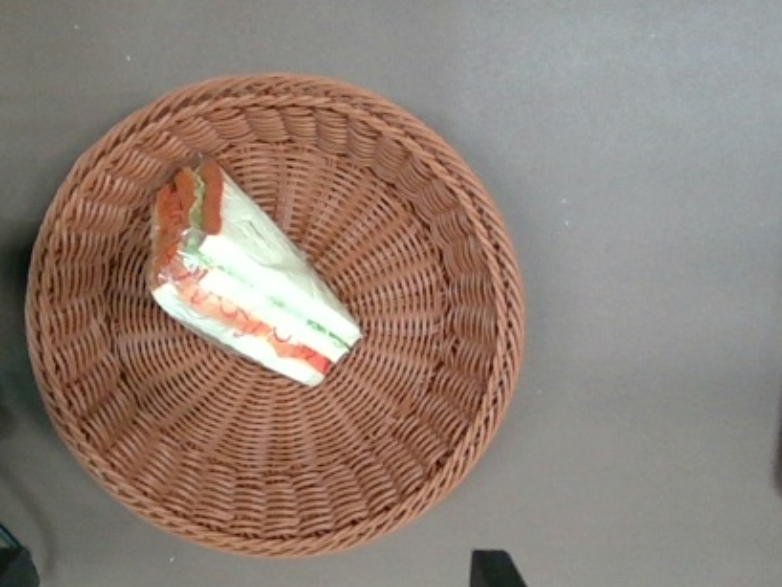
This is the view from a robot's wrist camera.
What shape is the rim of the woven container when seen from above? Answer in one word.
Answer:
Round
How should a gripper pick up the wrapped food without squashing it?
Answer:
Gently, with a light grip
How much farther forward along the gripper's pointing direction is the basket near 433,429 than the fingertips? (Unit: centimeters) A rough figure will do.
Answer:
30cm
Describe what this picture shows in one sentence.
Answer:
A wrapped sandwich lies in a round brown wicker basket on a plain grey surface.
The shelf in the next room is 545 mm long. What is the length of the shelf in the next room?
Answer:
545 mm
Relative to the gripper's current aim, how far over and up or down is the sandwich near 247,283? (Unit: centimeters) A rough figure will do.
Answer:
2cm to the left; 4cm up
